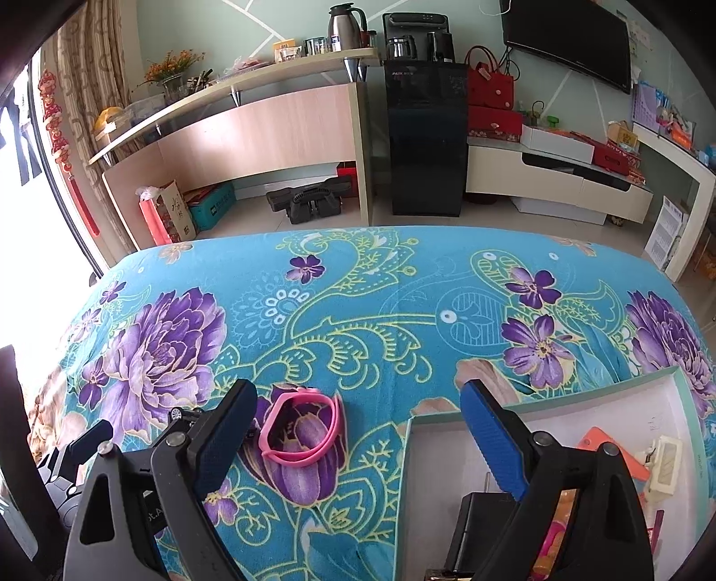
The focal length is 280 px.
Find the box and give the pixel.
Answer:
(685, 402)

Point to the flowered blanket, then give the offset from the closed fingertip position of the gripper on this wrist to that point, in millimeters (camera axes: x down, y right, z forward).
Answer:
(381, 313), offset (-31, 21, 114)

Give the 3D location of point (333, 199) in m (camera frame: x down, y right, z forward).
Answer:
(-0.419, -0.091, 1.004)

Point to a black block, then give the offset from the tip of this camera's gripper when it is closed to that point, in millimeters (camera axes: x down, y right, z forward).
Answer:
(479, 519), offset (78, 65, -25)

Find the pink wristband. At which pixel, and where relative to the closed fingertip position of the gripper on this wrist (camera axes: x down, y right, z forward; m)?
(304, 425), offset (0.050, -0.039, 0.058)

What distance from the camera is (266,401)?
0.655 ft

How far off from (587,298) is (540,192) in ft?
3.70

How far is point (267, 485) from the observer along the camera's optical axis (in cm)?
15.4

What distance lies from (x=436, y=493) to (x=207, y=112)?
1843mm

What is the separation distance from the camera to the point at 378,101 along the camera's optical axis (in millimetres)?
1031

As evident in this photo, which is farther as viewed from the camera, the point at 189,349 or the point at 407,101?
the point at 407,101

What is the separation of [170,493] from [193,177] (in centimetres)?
171.7

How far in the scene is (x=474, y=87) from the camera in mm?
868

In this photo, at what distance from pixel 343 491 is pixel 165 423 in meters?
0.17

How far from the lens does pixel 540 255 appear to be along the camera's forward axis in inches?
10.63

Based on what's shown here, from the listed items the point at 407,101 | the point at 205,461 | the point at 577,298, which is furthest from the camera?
the point at 407,101

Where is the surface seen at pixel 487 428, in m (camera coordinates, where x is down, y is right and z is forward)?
(0.043, 0.047, 0.083)

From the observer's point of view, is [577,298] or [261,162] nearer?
[577,298]

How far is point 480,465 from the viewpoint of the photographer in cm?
14.7

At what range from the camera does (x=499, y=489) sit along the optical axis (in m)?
0.13

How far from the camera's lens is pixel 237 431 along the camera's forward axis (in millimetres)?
86
